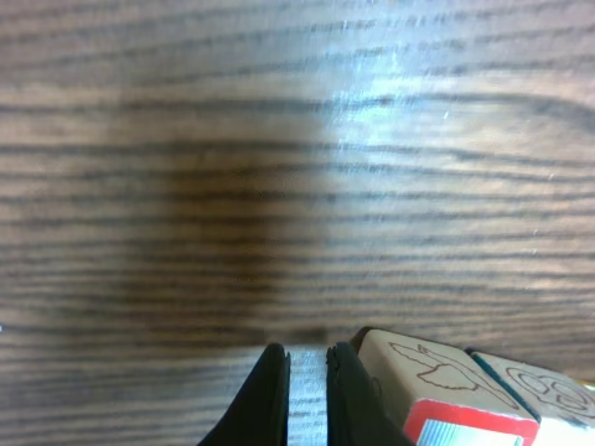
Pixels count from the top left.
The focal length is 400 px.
Estimate the distance between the camera and the point at [367, 122]. Report lengths in cm. Leave out the unit.
Answer: 9.9
The point at [148, 279] is how far from the camera? Report lengths in cm. Leave out the unit.
Answer: 10.2
Work out how far the point at [515, 96] is from the camera's viewpoint. Report lengths in cm. Leave out the unit.
Answer: 10.0
How far from the camera would you say the point at [159, 134] is? Report lengths in cm. Leave out the unit.
Answer: 9.7
Looking at this photo, what's the depth of the point at [321, 139]? Report lengths in cm. Leave out the unit.
Answer: 9.9
